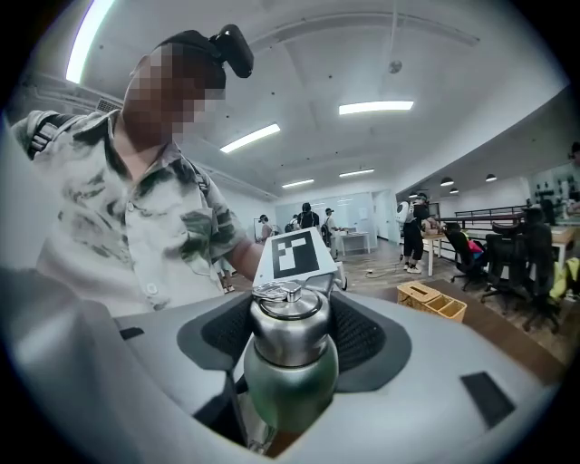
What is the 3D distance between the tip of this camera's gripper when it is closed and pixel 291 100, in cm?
325.0

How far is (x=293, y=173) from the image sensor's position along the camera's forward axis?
5.71 metres

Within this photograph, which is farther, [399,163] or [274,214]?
[274,214]

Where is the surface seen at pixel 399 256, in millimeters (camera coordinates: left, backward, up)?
(-3212, -3455, -924)

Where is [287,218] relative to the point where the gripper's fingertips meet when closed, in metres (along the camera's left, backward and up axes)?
(0.196, -5.938, 0.344)

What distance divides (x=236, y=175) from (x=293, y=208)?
2795mm

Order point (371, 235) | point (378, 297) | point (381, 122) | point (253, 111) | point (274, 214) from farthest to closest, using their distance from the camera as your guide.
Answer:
1. point (274, 214)
2. point (371, 235)
3. point (381, 122)
4. point (253, 111)
5. point (378, 297)

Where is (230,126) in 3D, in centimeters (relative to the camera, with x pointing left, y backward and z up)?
(139.8, -255.3, 224.6)

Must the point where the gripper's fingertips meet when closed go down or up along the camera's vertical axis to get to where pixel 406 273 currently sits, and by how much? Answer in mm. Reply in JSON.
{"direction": "down", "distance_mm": 948}

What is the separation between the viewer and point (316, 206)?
18.708 feet

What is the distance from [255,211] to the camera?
520.0 centimetres

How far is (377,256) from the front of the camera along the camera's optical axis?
13.040ft

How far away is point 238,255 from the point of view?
440mm

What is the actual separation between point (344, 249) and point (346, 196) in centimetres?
216.4

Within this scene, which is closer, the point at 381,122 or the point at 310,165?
the point at 381,122

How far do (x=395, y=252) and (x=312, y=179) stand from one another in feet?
13.22

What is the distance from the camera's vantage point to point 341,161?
488.3cm

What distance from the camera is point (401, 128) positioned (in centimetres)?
274.5

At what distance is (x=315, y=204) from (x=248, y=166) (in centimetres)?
306.2

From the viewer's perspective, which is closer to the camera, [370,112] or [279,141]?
[370,112]

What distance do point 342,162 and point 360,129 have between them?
5.988 ft

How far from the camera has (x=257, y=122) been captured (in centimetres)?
265.8

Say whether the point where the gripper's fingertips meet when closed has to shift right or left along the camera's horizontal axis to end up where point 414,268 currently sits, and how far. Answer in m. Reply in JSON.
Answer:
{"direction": "right", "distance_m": 2.617}

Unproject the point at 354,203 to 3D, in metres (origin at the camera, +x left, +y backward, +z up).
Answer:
(-2.536, -5.242, 0.891)

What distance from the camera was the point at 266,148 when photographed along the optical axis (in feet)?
12.33

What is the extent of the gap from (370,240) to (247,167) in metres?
5.43

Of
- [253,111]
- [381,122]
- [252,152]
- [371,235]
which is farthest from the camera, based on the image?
[371,235]
